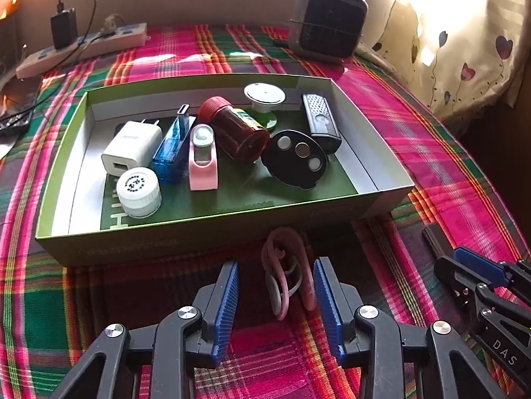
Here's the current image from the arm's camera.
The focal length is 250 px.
If I tell someone standing where the camera is to look left of the pink looped clip to find the power strip, is that correct advice?
yes
If the photo is revealed on screen with an upward wipe, which of the power strip or the red jar shows up first?
the red jar
If the camera faces along -z, as in OpenGL, which would have the larger z coordinate, the power strip or the black disc?
the black disc
Where would the power strip land, top or bottom, once the image is given a quarter-turn counterclockwise?
bottom
Drawing a vertical line through the white charger, how many of the pink looped clip and the white charger lie strictly to its left in the picture: none or one?
none
If the white charger were turned to face the black disc, would it be facing to the right or left in the photo?
right
